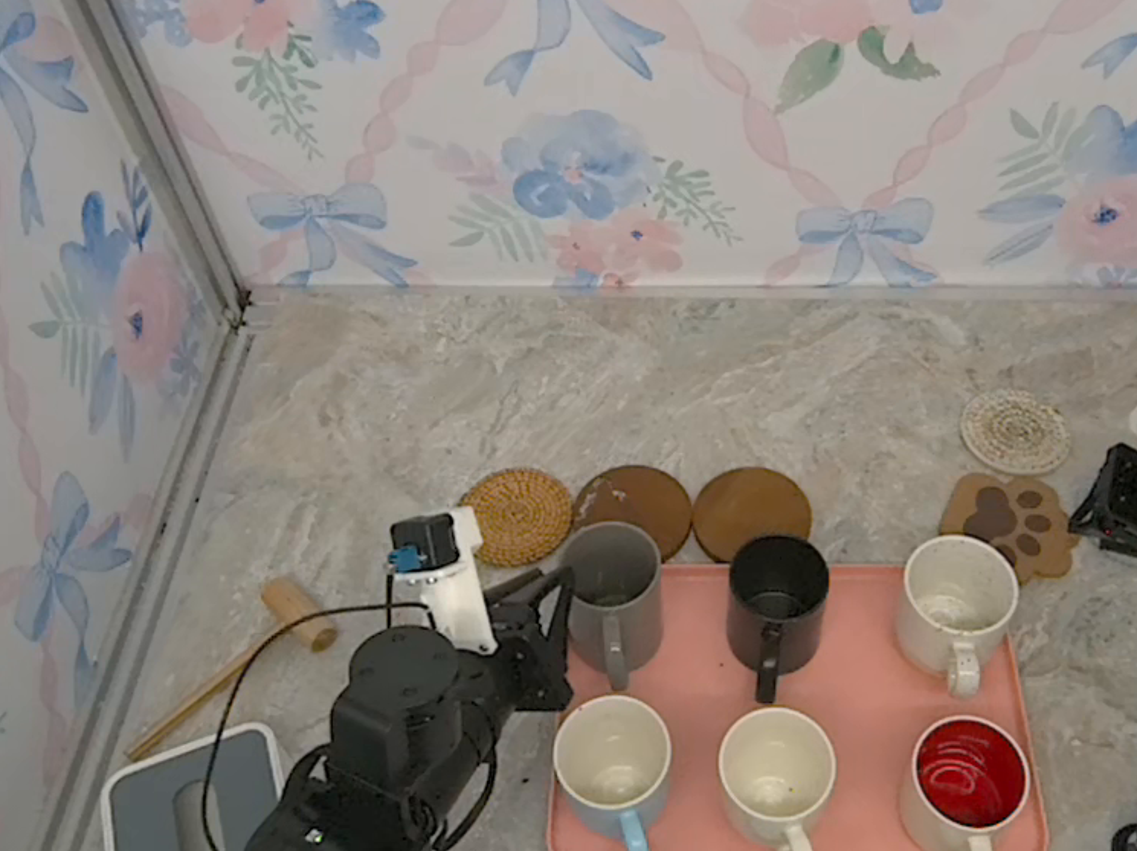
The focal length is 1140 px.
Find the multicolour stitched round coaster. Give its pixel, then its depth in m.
(1017, 430), 1.110 m
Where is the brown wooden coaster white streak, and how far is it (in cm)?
(635, 496), 105.8 cm
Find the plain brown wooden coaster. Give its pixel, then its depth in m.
(728, 508), 1.050 m
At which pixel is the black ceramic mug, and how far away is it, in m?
(776, 589), 0.938 m
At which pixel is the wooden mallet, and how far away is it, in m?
(284, 604), 0.977 m
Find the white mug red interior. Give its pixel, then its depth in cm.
(969, 777), 87.4 cm
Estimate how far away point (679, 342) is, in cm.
119.7
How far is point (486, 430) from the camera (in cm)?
111.6
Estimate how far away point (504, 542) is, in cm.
102.6
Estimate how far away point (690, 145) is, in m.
1.127
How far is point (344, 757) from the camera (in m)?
0.596
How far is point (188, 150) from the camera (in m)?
1.113
